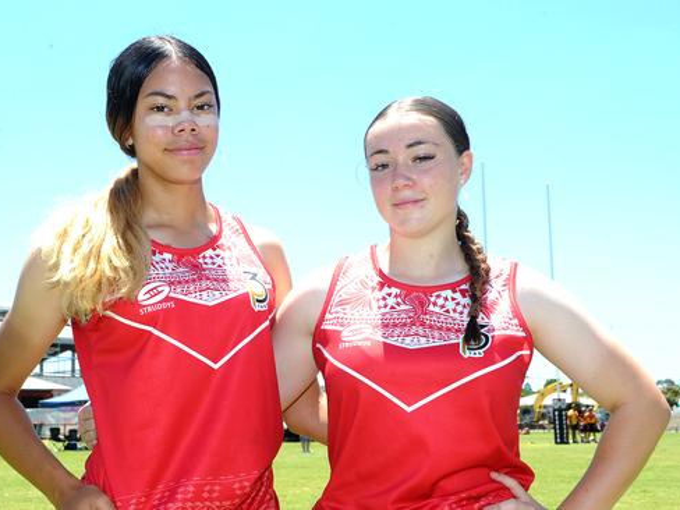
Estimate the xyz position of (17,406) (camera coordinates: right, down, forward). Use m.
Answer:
(-0.99, 0.46, 2.86)

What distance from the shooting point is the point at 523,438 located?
4094cm

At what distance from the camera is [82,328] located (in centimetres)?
286

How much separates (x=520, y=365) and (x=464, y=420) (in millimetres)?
258

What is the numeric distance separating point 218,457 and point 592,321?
119 cm

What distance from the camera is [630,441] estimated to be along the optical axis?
9.00 feet

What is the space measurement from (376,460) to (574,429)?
37536 millimetres

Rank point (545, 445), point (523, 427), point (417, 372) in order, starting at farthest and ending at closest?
point (523, 427)
point (545, 445)
point (417, 372)

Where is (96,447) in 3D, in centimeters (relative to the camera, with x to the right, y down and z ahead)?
(-74, 59, 286)

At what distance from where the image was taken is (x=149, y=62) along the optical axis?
304cm

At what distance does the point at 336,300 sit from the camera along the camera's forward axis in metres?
3.02

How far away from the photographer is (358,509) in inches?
107

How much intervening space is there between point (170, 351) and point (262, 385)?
0.34 metres

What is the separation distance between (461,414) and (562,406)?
112 ft

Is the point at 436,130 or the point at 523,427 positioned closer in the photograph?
the point at 436,130

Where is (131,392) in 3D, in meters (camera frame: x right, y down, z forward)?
(-0.61, 0.40, 2.75)

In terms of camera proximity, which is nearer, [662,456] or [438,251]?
[438,251]

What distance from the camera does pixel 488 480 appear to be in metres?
2.72

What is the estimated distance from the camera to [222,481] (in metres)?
2.77

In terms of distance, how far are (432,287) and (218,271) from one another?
2.22 ft

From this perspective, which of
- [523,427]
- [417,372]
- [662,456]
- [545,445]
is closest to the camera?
[417,372]

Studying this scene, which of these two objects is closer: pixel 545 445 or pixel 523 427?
pixel 545 445

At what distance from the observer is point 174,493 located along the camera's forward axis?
2.72 metres
